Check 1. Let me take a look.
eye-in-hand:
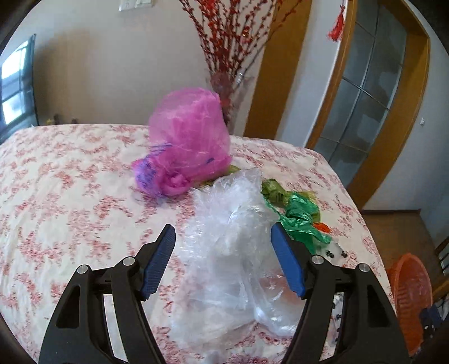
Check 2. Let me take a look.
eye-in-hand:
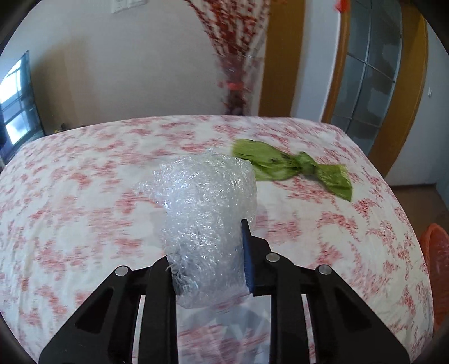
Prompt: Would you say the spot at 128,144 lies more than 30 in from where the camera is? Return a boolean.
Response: false

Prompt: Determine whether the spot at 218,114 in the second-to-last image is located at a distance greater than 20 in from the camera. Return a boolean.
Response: false

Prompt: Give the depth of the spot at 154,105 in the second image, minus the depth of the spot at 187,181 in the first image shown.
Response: 19.8 in

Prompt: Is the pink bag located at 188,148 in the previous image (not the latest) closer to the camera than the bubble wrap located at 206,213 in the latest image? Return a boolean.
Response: false

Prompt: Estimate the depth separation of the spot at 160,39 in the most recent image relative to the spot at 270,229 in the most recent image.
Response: 13.2 in

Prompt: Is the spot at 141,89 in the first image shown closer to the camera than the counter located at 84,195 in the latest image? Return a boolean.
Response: false

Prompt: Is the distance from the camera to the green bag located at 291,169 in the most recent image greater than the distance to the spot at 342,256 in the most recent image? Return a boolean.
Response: true

